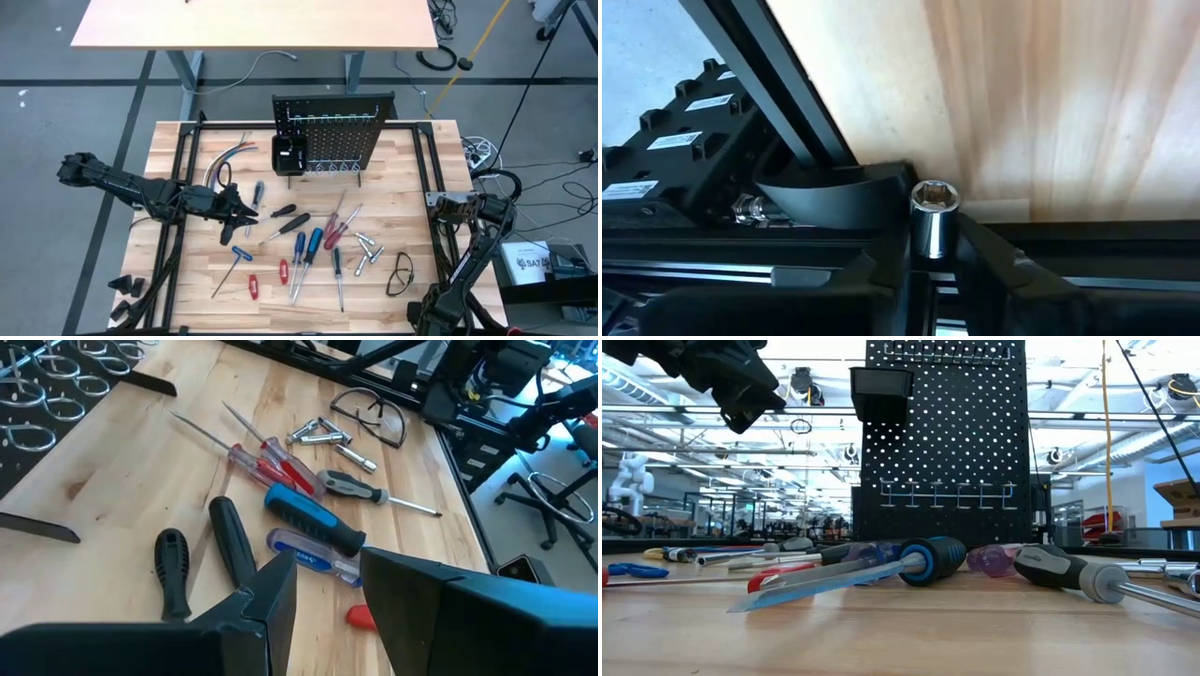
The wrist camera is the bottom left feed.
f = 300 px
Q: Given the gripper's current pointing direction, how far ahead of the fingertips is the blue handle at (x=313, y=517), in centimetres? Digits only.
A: 21.2
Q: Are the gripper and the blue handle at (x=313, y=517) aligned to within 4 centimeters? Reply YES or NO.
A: NO
